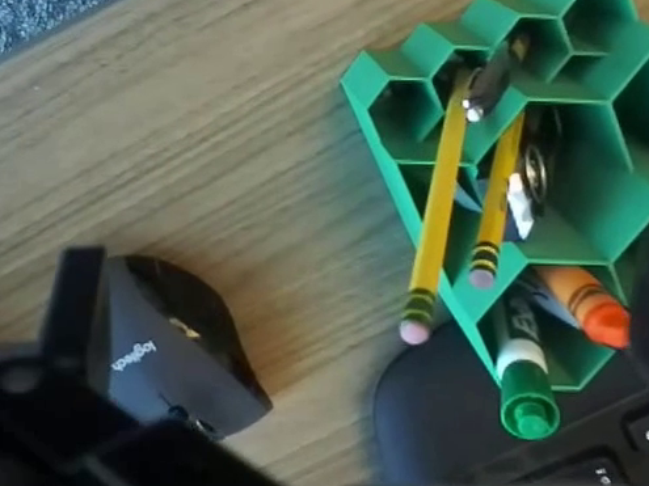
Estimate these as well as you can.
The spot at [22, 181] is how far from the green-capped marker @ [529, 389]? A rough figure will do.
About 21 cm.
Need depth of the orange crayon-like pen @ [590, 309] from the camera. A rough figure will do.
About 33 cm.
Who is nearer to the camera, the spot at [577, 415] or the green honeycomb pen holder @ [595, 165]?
The green honeycomb pen holder @ [595, 165].
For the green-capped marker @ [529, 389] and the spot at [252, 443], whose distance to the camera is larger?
The spot at [252, 443].
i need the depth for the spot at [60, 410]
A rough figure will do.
About 11 cm.
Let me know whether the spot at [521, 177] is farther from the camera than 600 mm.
Nope.
